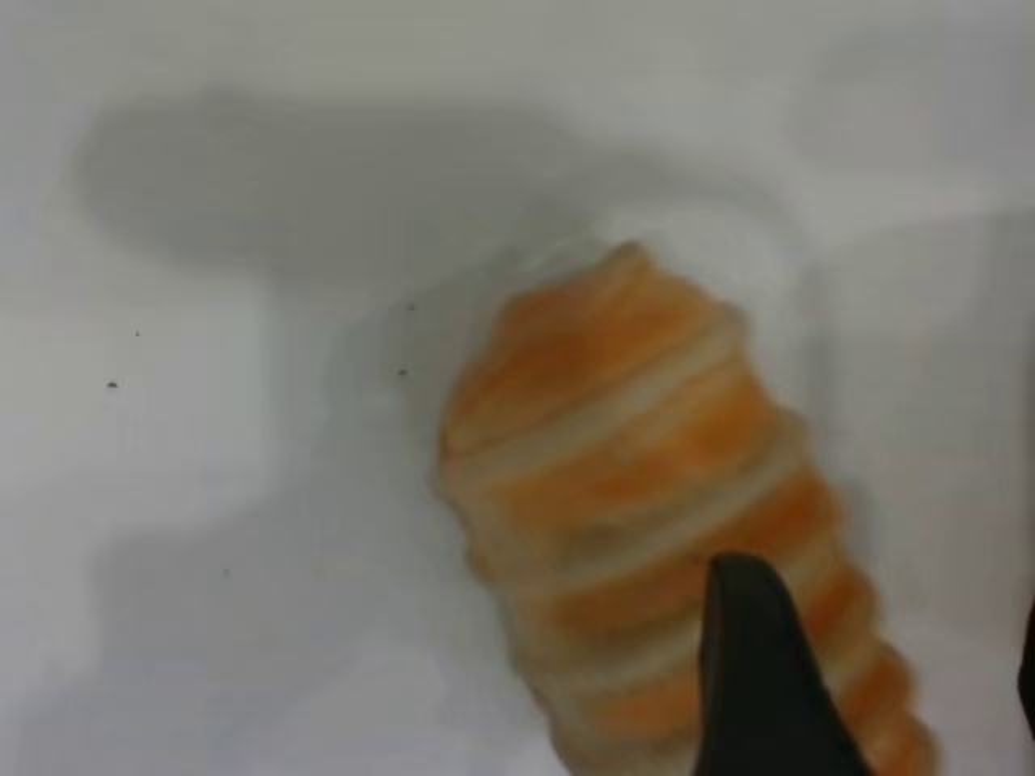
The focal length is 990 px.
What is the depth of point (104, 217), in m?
0.18
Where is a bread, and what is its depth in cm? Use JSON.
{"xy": [647, 516], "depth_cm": 16.7}
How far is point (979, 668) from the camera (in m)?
0.23
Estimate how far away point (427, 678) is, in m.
0.20
